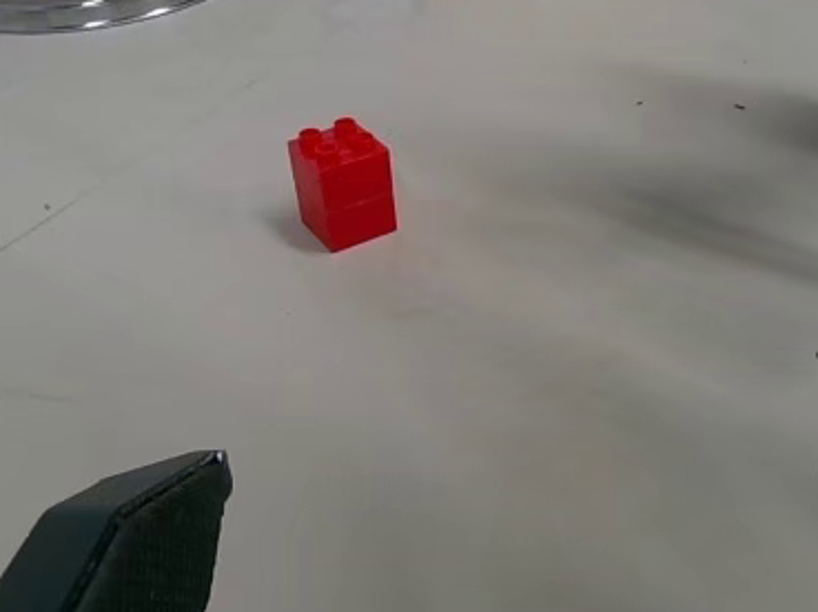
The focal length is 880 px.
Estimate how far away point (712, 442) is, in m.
0.261
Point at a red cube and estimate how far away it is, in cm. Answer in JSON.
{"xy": [344, 162], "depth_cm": 32.7}
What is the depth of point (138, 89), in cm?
47.7
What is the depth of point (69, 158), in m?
0.420
